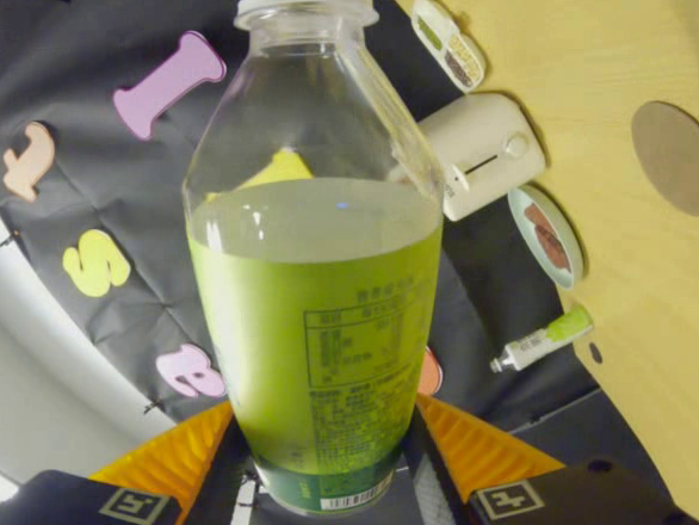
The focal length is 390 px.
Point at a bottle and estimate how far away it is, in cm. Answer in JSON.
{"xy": [313, 184], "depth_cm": 7.6}
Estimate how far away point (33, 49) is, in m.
0.69
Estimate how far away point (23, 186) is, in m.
0.87
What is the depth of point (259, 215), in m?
0.08
